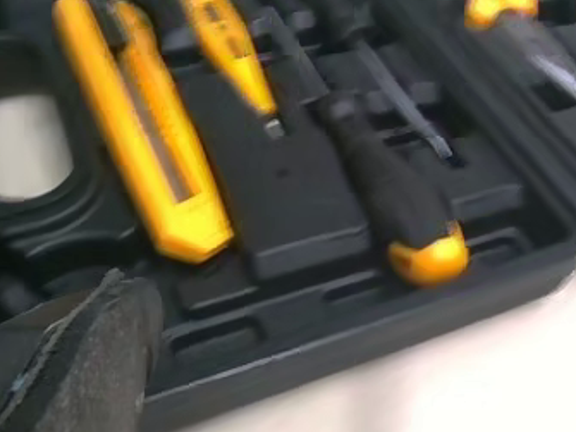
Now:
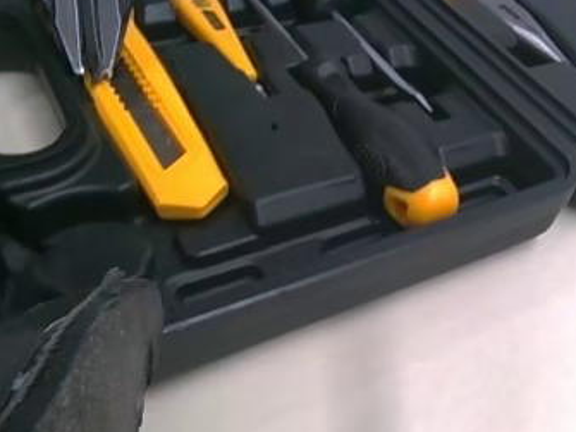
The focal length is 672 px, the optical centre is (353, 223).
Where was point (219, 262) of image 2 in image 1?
[217, 314]
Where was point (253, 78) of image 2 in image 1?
[270, 112]
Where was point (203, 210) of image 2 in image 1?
[207, 254]
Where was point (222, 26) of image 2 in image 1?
[244, 55]
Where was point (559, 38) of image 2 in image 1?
out of view
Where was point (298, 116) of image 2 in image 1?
[309, 159]
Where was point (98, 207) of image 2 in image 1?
[101, 252]
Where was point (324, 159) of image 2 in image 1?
[331, 208]
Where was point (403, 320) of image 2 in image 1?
[399, 383]
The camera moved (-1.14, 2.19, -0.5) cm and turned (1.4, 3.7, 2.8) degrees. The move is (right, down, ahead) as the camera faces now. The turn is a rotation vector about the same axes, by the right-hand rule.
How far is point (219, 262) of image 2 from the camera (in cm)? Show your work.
In image 1: (217, 314)
Lens distortion: small
With the camera's turn undone = (217, 314) rotated by (-1.4, -3.7, -2.8) degrees = (176, 340)
Shift in y = 340 - 262 = 78 px
Pixels from centre = 340 - 223 = 117 px
Depth = (focal length · move down - pixels from centre · move ahead) / shift = (672 · 2.19 - 117 · (-0.5)) / 78 = (1471.68 - (-58.5)) / 78 = 1530.18 / 78 = 19.6 cm
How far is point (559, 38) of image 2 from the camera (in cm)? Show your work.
In image 1: out of view, so can't triangulate
Depth ≈ 28.6 cm
